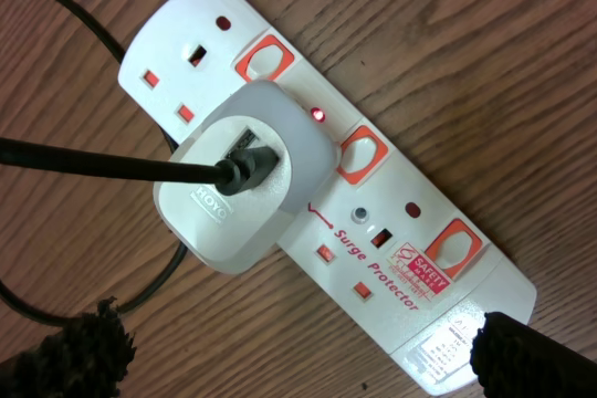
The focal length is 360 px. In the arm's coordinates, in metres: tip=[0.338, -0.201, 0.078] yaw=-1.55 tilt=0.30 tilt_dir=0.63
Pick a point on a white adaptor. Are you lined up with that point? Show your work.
White adaptor: at (396, 254)
Spot straight below the gripper: (333, 255)
Error right in the picture: about 0.025 m
Error up in the picture: about 0.002 m
Picture right, in the arm's axes = (cos(yaw), sin(yaw)) = (cos(-1.55), sin(-1.55)) = (0.021, -1.000)
Picture up, in the arm's axes = (-sin(yaw), cos(yaw)) = (1.000, 0.021)
Move = error right * picture right + error up * picture up = 0.025 * (0.021, -1.000) + 0.002 * (1.000, 0.021) = (0.003, -0.025) m
Goal = tip + move = (0.338, -0.201) + (0.003, -0.025) = (0.341, -0.226) m
Distance to move = sqrt(0.003^2 + (-0.025)^2) = 0.025 m
Lined up (within 0.02 m)? 0.025 >= 0.02, so no
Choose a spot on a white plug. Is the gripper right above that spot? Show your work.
White plug: at (229, 227)
Spot straight below the gripper: (333, 255)
Error right in the picture: about -0.033 m
Error up in the picture: about 0.020 m
Picture right, in the arm's axes = (cos(yaw), sin(yaw)) = (cos(-1.55), sin(-1.55)) = (0.021, -1.000)
Picture up, in the arm's axes = (-sin(yaw), cos(yaw)) = (1.000, 0.021)
Move = error right * picture right + error up * picture up = -0.033 * (0.021, -1.000) + 0.020 * (1.000, 0.021) = (0.019, 0.033) m
Goal = tip + move = (0.338, -0.201) + (0.019, 0.033) = (0.357, -0.168) m
Distance to move = sqrt(0.019^2 + 0.033^2) = 0.038 m
Lined up (within 0.02 m)? 0.038 >= 0.02, so no
